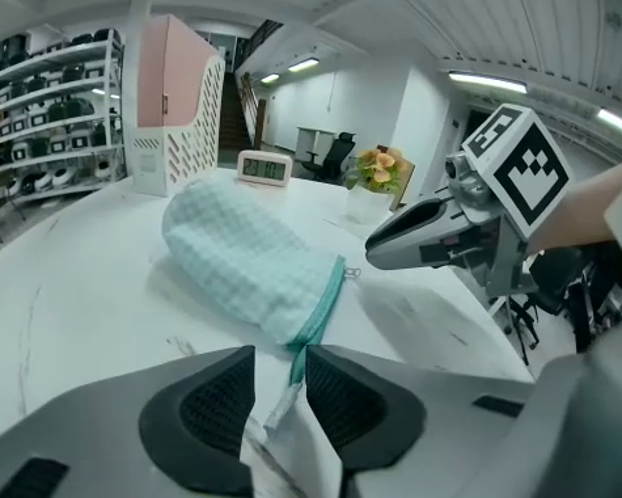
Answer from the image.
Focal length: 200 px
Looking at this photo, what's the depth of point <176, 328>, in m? Roughly 0.12 metres
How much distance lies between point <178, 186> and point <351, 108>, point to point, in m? Roughly 4.06 metres
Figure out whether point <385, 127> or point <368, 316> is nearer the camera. Point <368, 316>
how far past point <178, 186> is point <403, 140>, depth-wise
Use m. Roughly 2.70 metres
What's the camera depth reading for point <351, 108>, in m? Roughly 3.31 metres
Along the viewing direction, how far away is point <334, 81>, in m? Roughly 3.41 metres
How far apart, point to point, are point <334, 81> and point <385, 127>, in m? Roughly 1.67 metres
